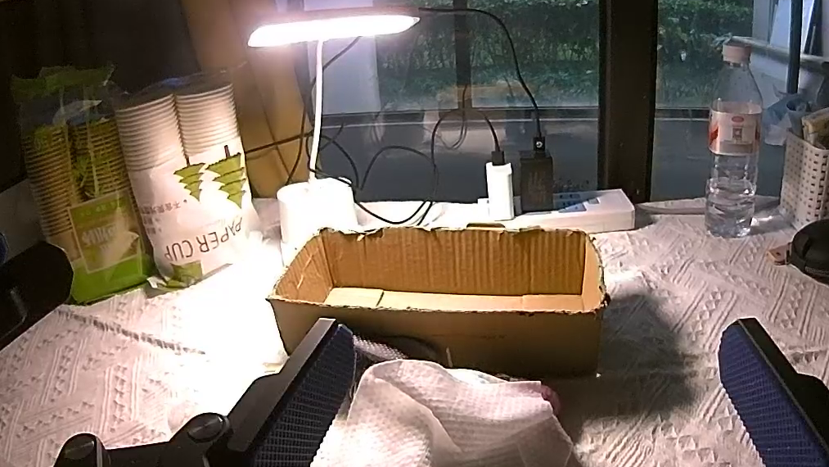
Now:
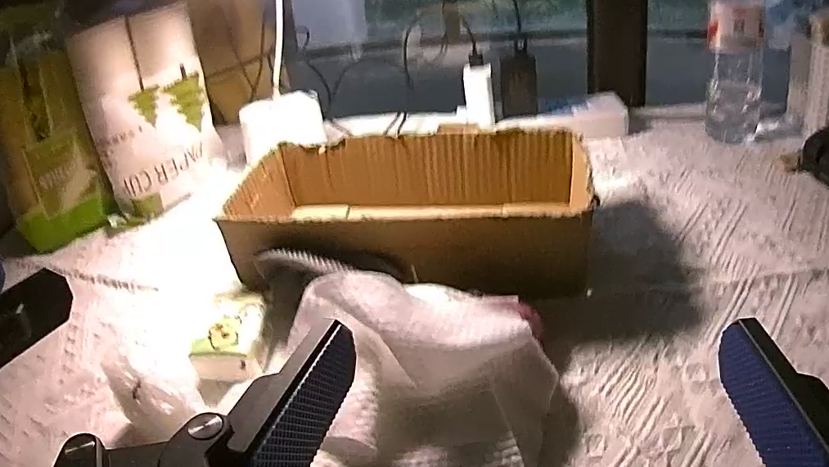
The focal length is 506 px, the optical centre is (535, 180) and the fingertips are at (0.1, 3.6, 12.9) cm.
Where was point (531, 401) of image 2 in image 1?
[551, 464]
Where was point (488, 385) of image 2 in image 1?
[517, 451]
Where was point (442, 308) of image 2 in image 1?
[479, 389]
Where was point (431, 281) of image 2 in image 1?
[466, 366]
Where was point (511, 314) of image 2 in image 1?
[535, 394]
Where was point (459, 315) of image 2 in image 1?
[493, 395]
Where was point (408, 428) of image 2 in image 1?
out of view
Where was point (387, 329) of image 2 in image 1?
[438, 406]
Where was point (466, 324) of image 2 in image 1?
[500, 403]
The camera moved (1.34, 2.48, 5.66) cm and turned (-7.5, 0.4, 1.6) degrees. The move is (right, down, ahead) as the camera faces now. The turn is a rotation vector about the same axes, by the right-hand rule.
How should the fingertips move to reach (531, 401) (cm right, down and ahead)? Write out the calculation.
Match in image 1: (551, 464)
Lens distortion: too large to triangulate
Depth ≈ 23.2 cm
Right of the camera ≈ -0.2 cm
Down from the camera ≈ 10.8 cm
Offset = (right, down, depth) - fingertips = (-0.2, 10.8, 23.2) - (0.1, 3.6, 12.9) = (-0.3, 7.2, 10.3) cm
Between the fingers? no
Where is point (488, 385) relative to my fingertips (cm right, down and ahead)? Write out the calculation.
Match in image 1: (517, 451)
Lens distortion: large, but it mostly cancels out here
With the camera's turn undone = (517, 451) rotated by (7.5, -0.4, -1.6) degrees = (521, 371)
Shift in x = 521 - 488 = 33 px
Pixels from centre = 521 - 535 = -14 px
Depth = (focal length · move right - pixels from centre · move ahead) / shift = (506 · 1.34 - (-14) · 5.66) / 33 = (678.04 - (-79.24)) / 33 = 757.28 / 33 = 22.9 cm
Right of the camera ≈ -2.3 cm
Down from the camera ≈ 9.9 cm
Offset = (right, down, depth) - fingertips = (-2.3, 9.9, 22.9) - (0.1, 3.6, 12.9) = (-2.4, 6.3, 10.0) cm
Between the fingers? no
